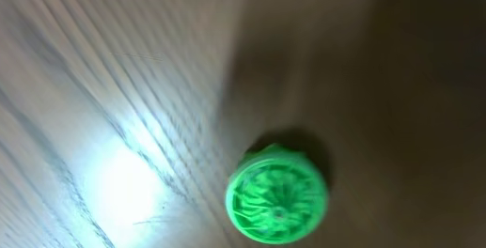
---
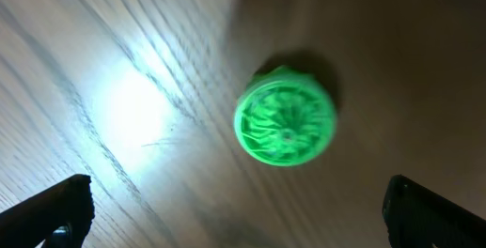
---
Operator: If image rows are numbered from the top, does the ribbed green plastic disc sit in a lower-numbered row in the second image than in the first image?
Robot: yes
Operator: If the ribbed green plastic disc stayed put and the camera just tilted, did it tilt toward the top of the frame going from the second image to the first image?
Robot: yes
